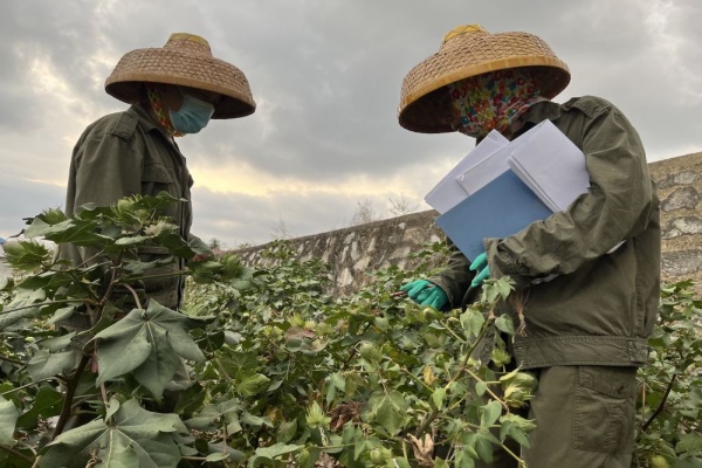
Input: Please tell me how long the wide-brim straw hat seen at column 469, row 63 is. (Unit: cm) Answer in a sentence.
Output: The actual length of the wide-brim straw hat seen at column 469, row 63 is close to 37 cm.
Input: Depth reading at the person wearing straw hat seen at column 152, row 136 (cm)? Answer in a sentence.
Output: Looking through the camera, the person wearing straw hat seen at column 152, row 136 is about 268 cm away.
